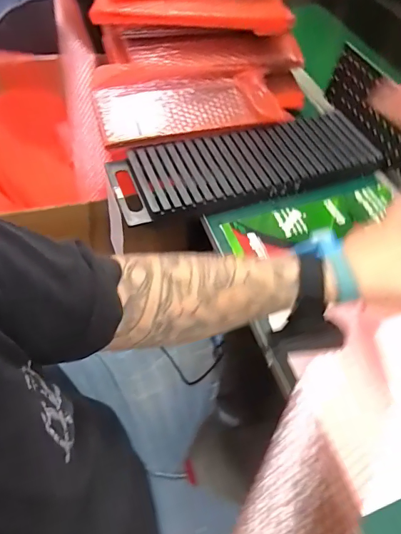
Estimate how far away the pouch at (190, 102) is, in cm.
63.7
